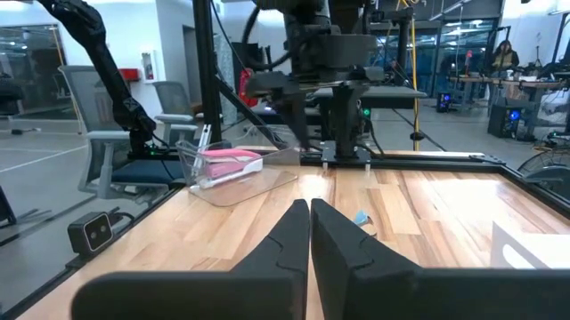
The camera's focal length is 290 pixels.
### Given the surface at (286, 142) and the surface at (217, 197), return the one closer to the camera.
the surface at (217, 197)

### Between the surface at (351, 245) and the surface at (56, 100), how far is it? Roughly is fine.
558 cm

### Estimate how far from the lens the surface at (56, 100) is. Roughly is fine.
435 cm

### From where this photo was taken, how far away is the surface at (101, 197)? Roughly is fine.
151 cm

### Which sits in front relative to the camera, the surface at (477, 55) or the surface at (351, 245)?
the surface at (351, 245)

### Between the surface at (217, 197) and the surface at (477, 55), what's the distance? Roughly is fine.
555 cm

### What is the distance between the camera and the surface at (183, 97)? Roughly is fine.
237 cm

